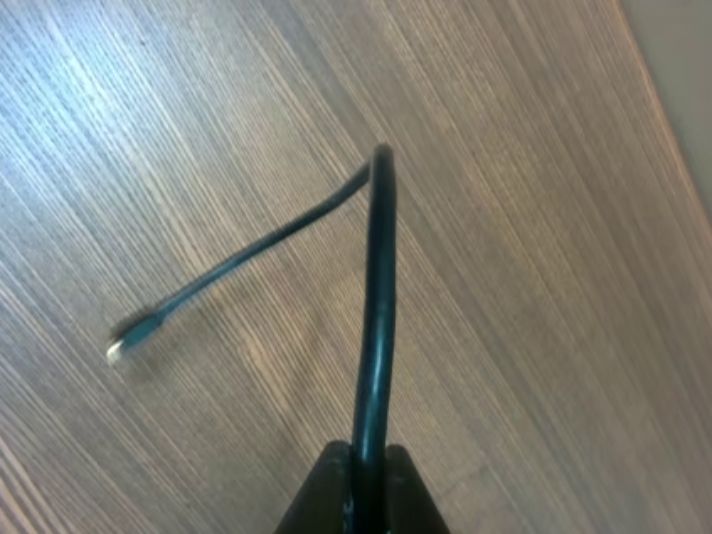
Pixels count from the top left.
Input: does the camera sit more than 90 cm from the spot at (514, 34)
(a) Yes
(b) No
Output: b
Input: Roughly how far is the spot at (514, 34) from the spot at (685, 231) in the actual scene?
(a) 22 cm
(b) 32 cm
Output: a
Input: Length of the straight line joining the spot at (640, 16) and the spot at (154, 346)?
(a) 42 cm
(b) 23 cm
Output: a
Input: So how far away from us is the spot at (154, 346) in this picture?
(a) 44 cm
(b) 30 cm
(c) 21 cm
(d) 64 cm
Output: b
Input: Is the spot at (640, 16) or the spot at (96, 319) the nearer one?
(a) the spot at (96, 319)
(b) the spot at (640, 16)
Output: a
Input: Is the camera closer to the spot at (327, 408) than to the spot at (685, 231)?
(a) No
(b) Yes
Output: b
